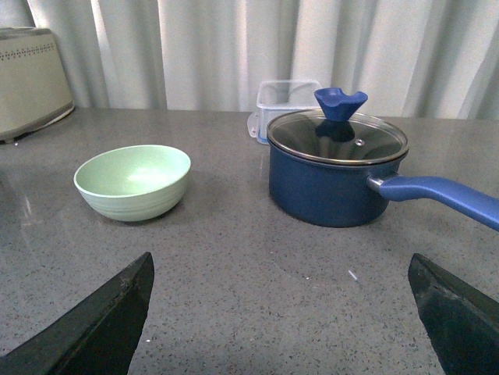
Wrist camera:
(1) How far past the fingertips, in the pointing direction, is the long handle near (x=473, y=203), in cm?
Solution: It's 13.3 cm.
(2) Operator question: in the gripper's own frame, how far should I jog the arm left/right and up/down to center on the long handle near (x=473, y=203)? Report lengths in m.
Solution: Go 0.170 m to the right and 0.062 m down.
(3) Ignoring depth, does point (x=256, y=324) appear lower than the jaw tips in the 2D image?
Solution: Yes.
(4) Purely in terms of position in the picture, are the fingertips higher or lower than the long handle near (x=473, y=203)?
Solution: In the picture, the fingertips appear lower than the long handle near (x=473, y=203).
